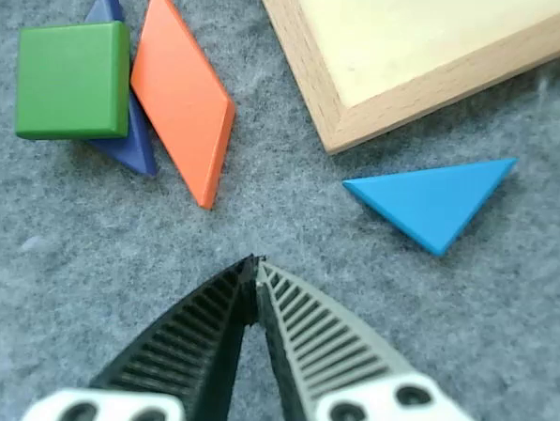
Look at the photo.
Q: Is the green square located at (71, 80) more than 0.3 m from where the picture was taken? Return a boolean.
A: false
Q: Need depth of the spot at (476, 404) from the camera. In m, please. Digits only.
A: 0.116
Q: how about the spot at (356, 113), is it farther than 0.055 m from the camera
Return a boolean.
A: true
